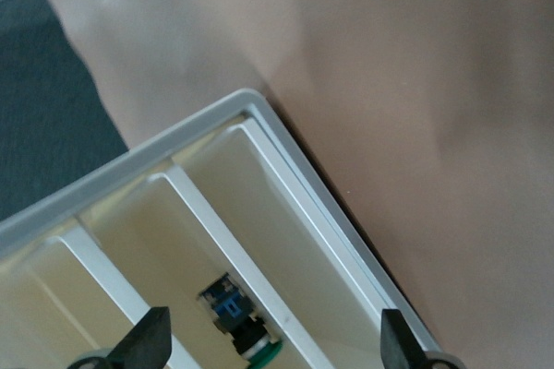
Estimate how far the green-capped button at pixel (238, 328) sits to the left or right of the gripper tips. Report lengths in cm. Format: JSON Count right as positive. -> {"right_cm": -3.5}
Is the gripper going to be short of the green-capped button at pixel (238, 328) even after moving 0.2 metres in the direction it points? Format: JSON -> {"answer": false}
